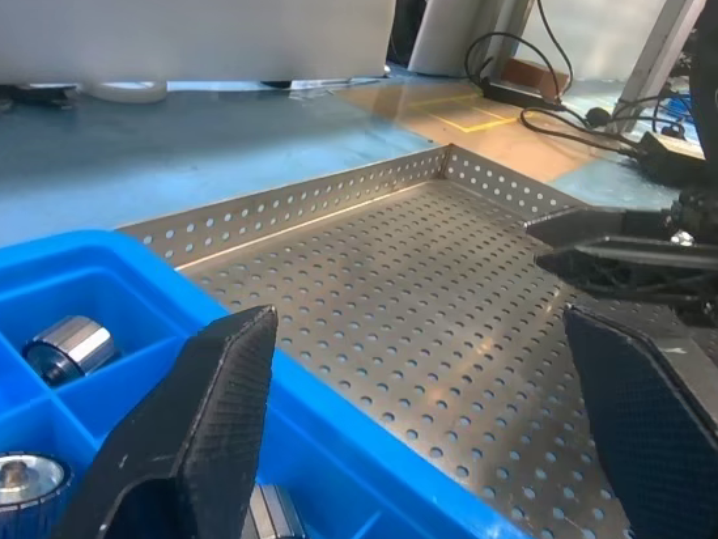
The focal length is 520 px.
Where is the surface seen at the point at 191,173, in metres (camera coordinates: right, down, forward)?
(-0.147, -0.085, 0.452)

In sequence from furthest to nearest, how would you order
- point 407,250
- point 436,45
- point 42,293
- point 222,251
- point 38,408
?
point 436,45 > point 407,250 > point 222,251 > point 42,293 > point 38,408

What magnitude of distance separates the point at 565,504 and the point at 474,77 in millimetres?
964

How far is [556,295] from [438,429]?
195mm

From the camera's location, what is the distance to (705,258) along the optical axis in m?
0.222

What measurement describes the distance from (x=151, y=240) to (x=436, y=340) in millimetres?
186

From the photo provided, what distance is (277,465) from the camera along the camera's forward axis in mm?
198

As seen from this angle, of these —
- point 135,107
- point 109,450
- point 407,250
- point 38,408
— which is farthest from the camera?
point 135,107

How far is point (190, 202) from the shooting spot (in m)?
0.408

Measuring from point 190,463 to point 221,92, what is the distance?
67.4 centimetres

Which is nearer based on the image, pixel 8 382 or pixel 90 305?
pixel 8 382

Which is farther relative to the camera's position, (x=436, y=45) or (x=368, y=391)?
(x=436, y=45)

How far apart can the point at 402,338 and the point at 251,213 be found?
14.2 cm

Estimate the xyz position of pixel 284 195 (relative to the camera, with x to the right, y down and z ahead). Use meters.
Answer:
(-0.056, -0.056, 0.389)

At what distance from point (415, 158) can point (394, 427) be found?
328 mm

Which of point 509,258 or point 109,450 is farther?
point 509,258

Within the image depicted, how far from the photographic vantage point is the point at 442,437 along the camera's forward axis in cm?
25.2

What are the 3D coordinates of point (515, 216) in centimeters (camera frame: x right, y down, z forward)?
(16.1, -5.5, 52.4)

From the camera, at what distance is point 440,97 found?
0.911m

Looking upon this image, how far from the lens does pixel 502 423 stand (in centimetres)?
27.0

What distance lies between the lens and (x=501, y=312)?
0.364m

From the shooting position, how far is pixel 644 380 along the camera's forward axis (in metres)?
0.076

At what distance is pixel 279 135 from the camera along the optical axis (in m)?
0.579
